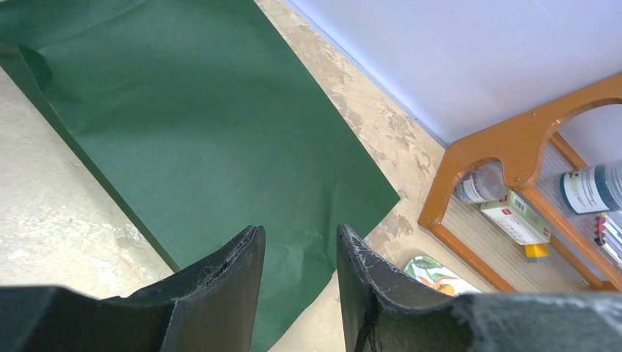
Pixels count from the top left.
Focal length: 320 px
> Figure out whether the bag at pixel (183, 125) or the point at (523, 86) is nearer the camera.
The bag at pixel (183, 125)
> Tell me the distance from the camera to the point at (447, 281).
About 485 mm
> what depth is the point at (535, 210) at
About 534 mm
